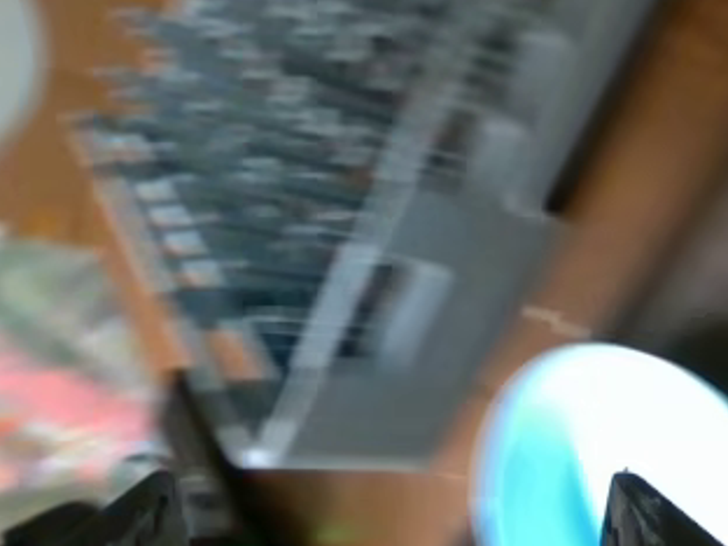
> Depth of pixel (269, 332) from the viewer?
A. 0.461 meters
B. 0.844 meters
A
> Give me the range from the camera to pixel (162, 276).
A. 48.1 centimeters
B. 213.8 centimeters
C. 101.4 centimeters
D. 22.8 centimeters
A
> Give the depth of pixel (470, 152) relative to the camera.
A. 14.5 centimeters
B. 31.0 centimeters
B
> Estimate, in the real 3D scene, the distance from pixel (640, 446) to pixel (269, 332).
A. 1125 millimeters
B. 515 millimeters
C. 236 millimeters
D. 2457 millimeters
C
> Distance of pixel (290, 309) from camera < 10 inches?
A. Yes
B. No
B
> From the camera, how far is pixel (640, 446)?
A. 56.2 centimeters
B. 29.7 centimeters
B
